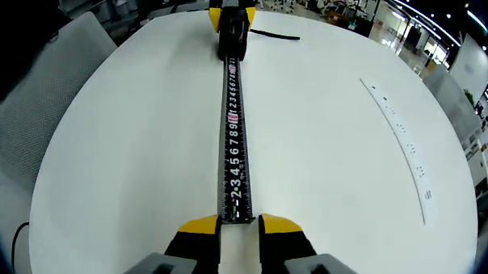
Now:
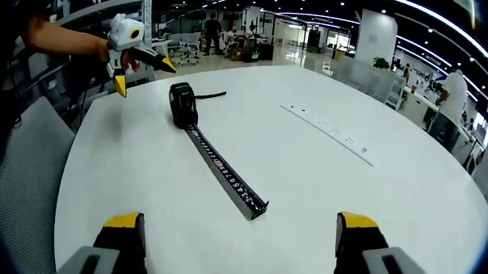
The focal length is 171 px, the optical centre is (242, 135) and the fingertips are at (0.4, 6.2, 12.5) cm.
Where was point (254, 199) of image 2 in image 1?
[244, 198]
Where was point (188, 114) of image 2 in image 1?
[233, 44]
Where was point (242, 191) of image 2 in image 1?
[236, 176]
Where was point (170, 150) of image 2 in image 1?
[197, 84]
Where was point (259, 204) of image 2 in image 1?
[244, 211]
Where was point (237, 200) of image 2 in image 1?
[221, 184]
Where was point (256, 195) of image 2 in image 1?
[249, 193]
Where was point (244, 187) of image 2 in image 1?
[243, 170]
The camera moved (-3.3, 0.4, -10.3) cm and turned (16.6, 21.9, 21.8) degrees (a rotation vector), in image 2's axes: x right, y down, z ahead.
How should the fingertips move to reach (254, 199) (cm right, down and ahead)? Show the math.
Same point in image 1: (244, 198)
Lens distortion: small
With the camera's turn undone = (244, 198) rotated by (-16.6, -21.9, -21.8) degrees = (212, 274)
Parallax in y = 274 - 199 = 75 px
Pixels from centre = 274 - 135 = 139 px
Depth = (focal length · move down - pixels from centre · move ahead) / parallax = (171 · 0.4 - 139 · (-10.3)) / 75 = (68.4 - (-1431.7)) / 75 = 1500.1 / 75 = 20.0 cm
Right of the camera ≈ 1.6 cm
Down from the camera ≈ 7.8 cm
From the fingertips = (right, down, depth) - fingertips = (1.6, 7.8, 20.0) - (0.4, 6.2, 12.5) = (1.2, 1.6, 7.5) cm
Between the fingers? no
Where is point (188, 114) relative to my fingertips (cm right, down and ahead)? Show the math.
Same point in image 1: (233, 44)
Lens distortion: noticeable, but triangulation still works here
With the camera's turn undone = (233, 44) rotated by (-16.6, -21.9, -21.8) degrees = (142, 115)
Parallax in x = 142 - 188 = -46 px
Pixels from centre = 142 - 242 = -100 px
Depth = (focal length · move right - pixels from centre · move ahead) / parallax = (171 · (-3.3) - (-100) · (-10.3)) / (-46) = (-564.3 - 1030) / (-46) = -1594.3 / (-46) = 34.7 cm
Right of the camera ≈ -11.3 cm
Down from the camera ≈ -4.5 cm
From the fingertips = (right, down, depth) - fingertips = (-11.3, -4.5, 34.7) - (0.4, 6.2, 12.5) = (-11.7, -10.7, 22.2) cm
Between the fingers? no
